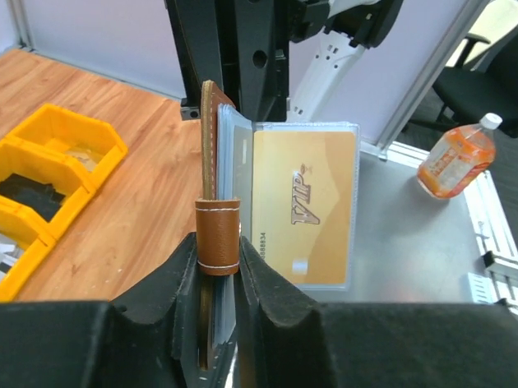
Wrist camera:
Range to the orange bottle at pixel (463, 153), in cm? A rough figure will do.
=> 72 cm
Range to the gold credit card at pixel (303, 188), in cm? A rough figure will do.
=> 19 cm
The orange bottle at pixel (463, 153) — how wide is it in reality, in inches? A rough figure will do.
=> 4 in
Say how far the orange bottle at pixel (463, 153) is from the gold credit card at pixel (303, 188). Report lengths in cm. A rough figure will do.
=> 71 cm
